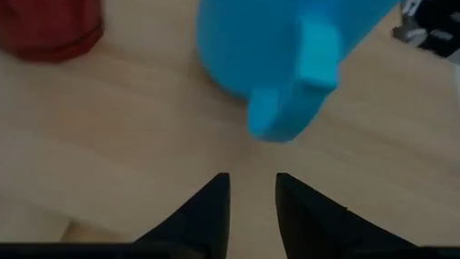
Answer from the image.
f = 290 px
teleop check: sideways distance from claw to the blue mug in cm? Answer in a sentence.
Answer: The lateral move that lines the hand up with the blue mug is 1.0 centimeters to the right.
The blue mug — how far ahead of the fingertips along the approach axis in cm? Answer in a sentence.
Answer: Measured along the approach axis, the fingertips are short of the blue mug by 1.3 centimeters.
How far should the fingers shift up or down, in the wrist frame, to be in line with the blue mug in cm? Answer in a sentence.
Answer: To line the gripper up with the blue mug in its own frame, it must move 5.9 centimeters up.
